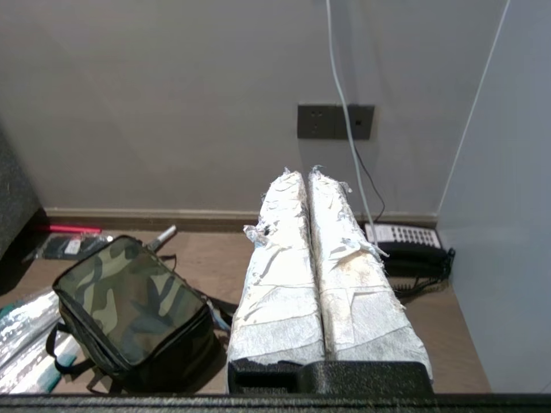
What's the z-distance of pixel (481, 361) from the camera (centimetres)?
That's 81.3 centimetres.
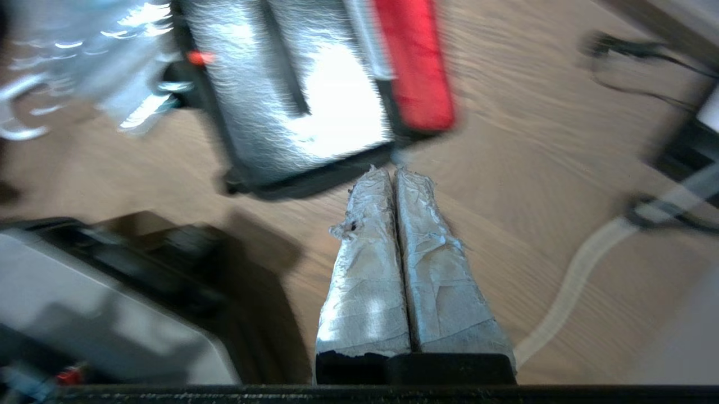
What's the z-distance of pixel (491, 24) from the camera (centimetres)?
That's 56.1 centimetres.
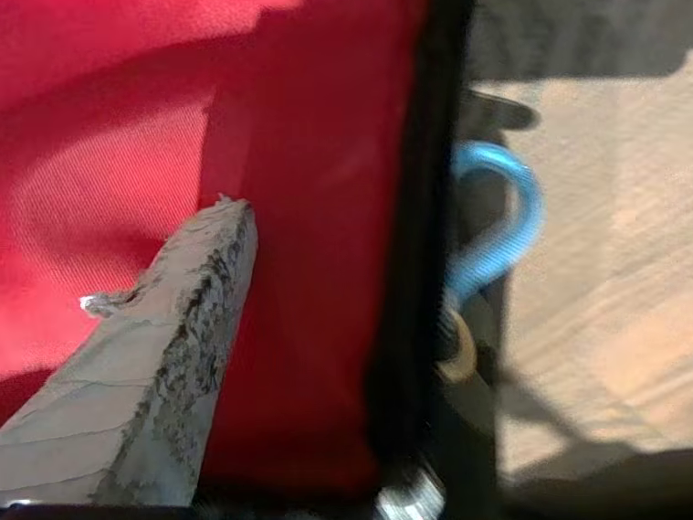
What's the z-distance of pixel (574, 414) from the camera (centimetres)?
That's 36.2 centimetres.
